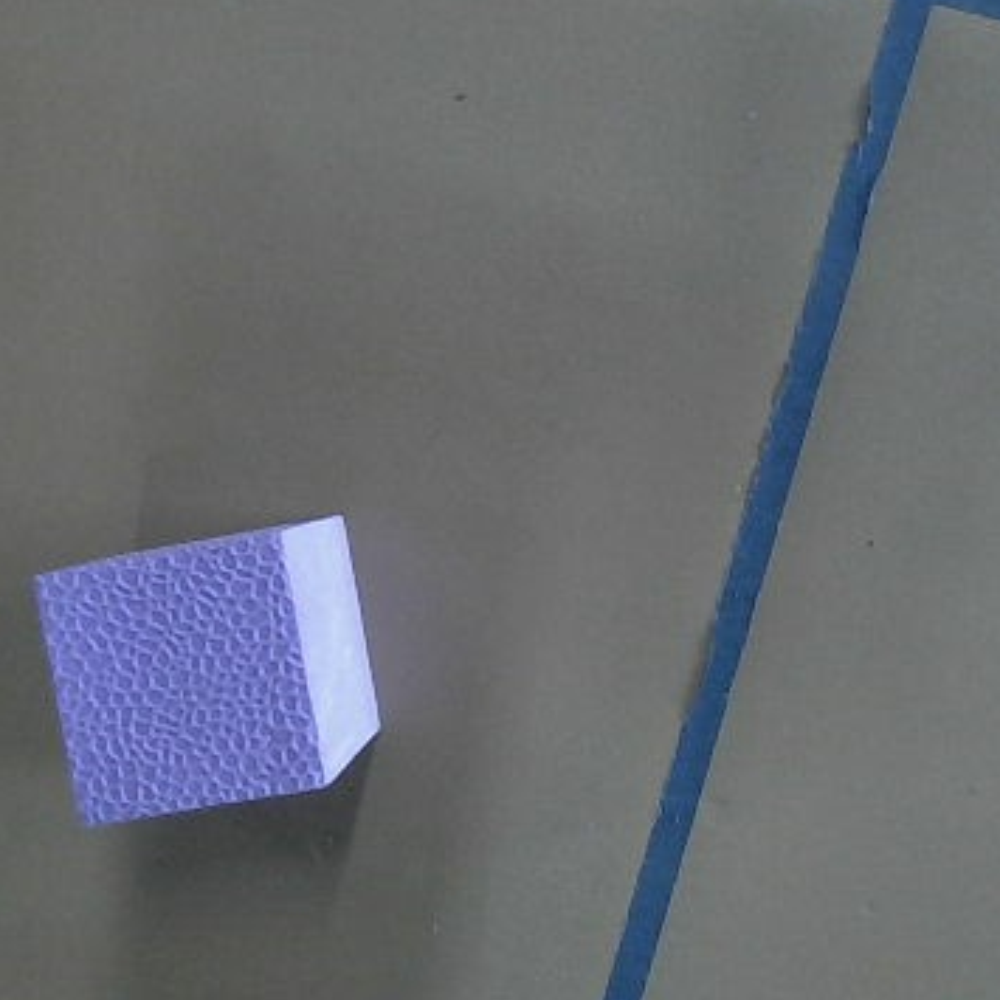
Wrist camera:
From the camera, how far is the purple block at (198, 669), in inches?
11.8 in.
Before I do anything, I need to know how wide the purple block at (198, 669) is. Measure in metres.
0.079 m.
